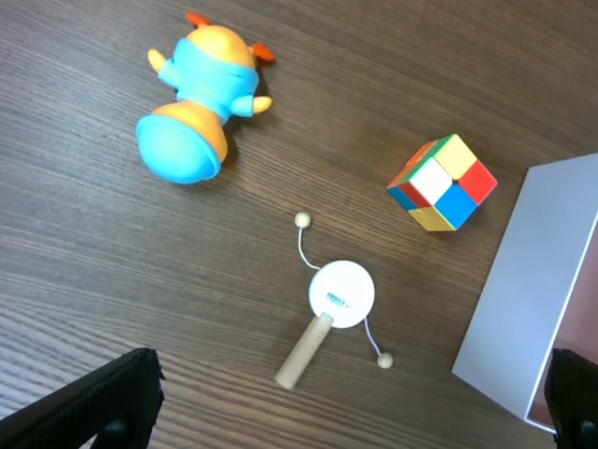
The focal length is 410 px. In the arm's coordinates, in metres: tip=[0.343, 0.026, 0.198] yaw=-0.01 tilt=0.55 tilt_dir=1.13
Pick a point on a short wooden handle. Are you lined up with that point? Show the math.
Short wooden handle: at (318, 329)
Where the gripper would land: (282, 278)
Gap right in the image ≈ 0.025 m
Gap up in the image ≈ -0.037 m
Image right, in the arm's axes = (cos(yaw), sin(yaw)) = (cos(-0.01), sin(-0.01)) = (1.000, -0.010)
Image up, in the arm's axes = (-sin(yaw), cos(yaw)) = (0.010, 1.000)
Move = gap right * image right + gap up * image up = 0.025 * (1.000, -0.010) + (-0.037) * (0.010, 1.000) = (0.025, -0.037) m
New position = tip + move = (0.343, 0.026) + (0.025, -0.037) = (0.368, -0.011) m
Distance to move = sqrt(0.025^2 + (-0.037)^2) = 0.045 m
Lined up (within 0.02 m)? 0.045 >= 0.02, so no
